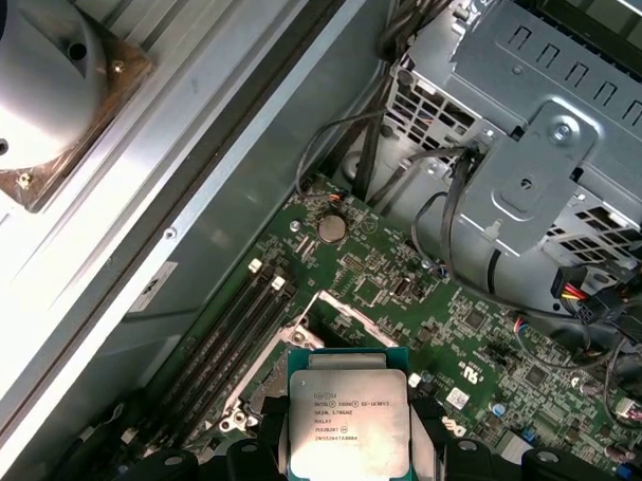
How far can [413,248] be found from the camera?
30.5cm

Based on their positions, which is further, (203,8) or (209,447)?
(203,8)

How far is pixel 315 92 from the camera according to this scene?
0.22 m

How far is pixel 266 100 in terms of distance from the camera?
168 mm

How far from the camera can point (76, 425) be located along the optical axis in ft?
0.79

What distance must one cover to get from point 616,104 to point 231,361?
0.955 feet

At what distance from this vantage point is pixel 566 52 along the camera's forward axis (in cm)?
23.5

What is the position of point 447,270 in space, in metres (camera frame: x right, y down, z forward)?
(0.085, 0.020, 0.278)

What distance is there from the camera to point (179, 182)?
168 mm

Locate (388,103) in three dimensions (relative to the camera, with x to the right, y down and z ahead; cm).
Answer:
(4.7, -9.6, 29.4)

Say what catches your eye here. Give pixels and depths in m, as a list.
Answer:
- cpu [341,428]: 0.141 m

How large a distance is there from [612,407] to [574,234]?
128mm

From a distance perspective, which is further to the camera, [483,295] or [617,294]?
[483,295]

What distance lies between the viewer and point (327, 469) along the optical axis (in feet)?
0.46

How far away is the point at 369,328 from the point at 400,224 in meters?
0.08

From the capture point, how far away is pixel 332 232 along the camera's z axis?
308 mm

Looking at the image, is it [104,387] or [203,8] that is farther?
[203,8]

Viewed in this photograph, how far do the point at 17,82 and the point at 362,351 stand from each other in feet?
0.93
